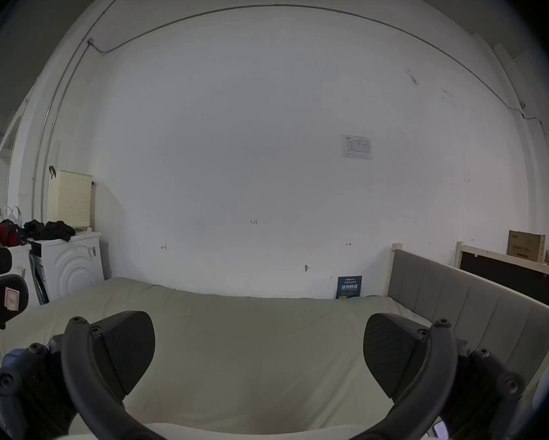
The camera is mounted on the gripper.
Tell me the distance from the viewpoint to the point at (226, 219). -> 116.2 cm.
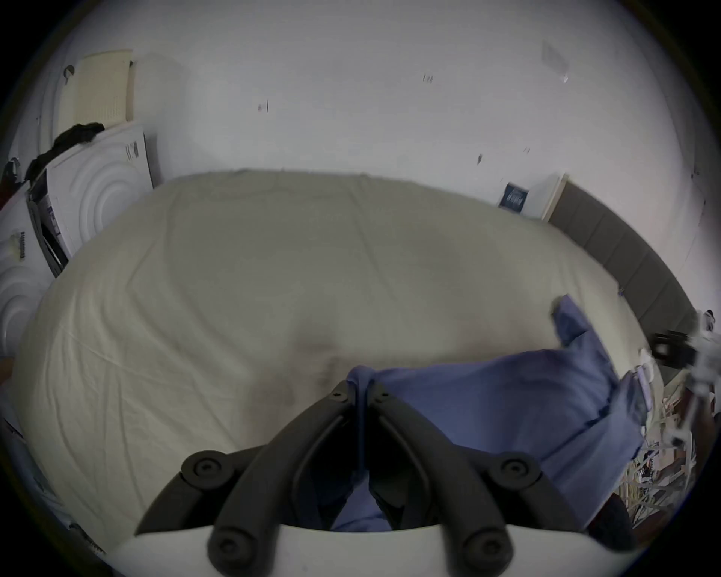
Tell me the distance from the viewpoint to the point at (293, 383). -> 19.0 cm.
